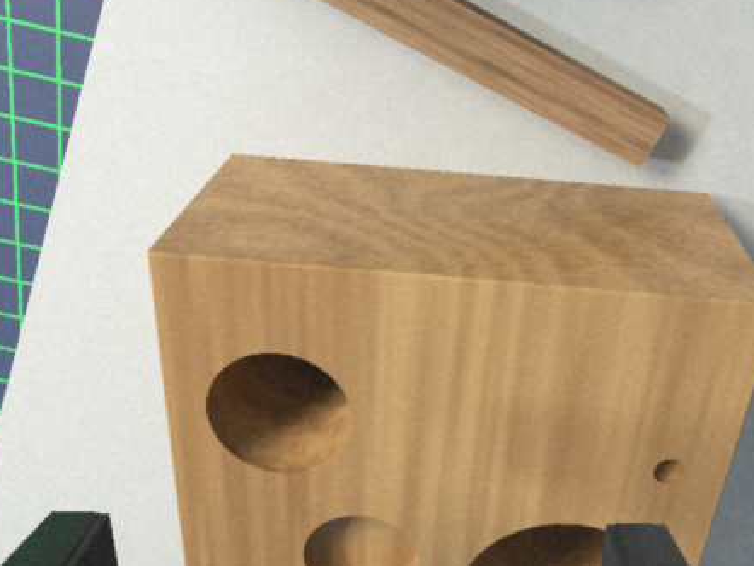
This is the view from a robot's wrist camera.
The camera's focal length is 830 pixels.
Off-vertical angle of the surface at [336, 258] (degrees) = 1°
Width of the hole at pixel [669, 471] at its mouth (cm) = 0.6 cm
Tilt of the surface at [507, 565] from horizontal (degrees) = 90°
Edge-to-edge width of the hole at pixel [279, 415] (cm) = 2.7 cm
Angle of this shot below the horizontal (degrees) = 64°
